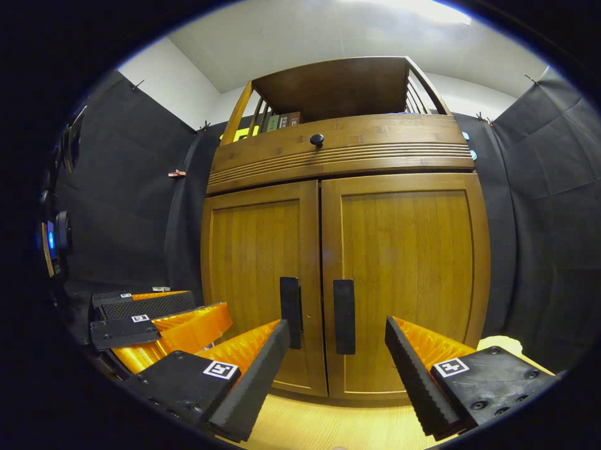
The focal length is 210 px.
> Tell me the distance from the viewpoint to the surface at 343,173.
327 millimeters
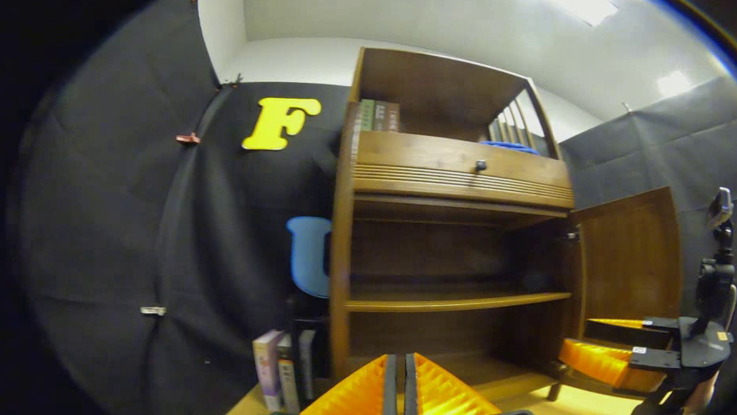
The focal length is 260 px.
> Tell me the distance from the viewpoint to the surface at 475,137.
956 millimeters
